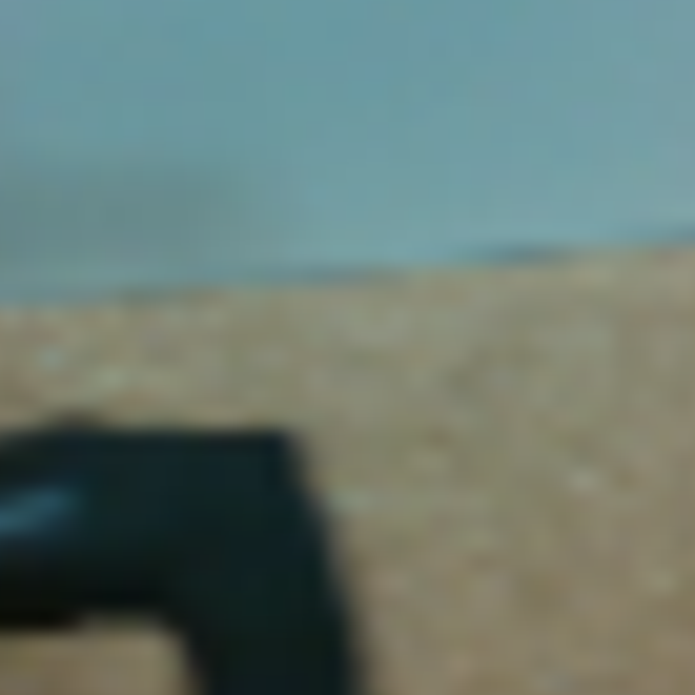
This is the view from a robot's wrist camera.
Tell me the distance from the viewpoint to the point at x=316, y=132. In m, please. Looks like 0.539 m.
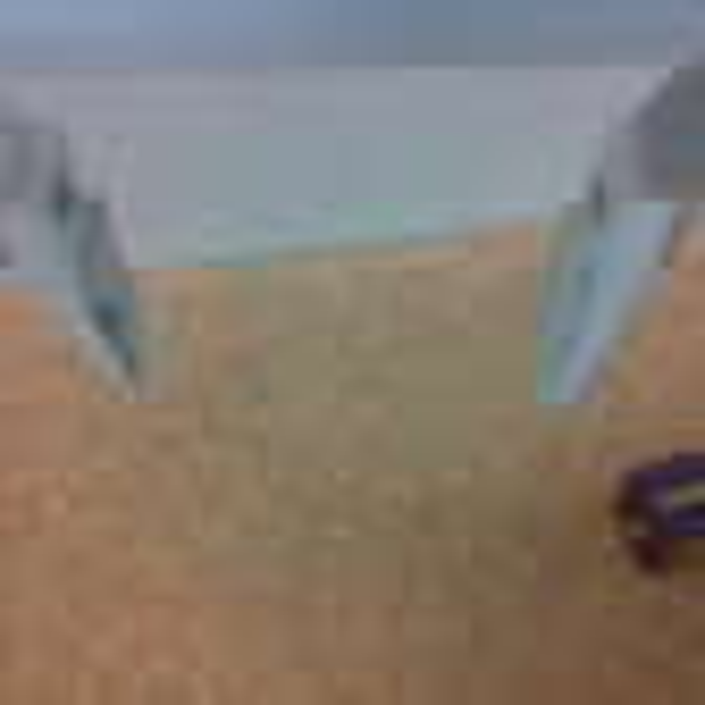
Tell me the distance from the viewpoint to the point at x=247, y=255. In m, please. Looks like 0.503 m.
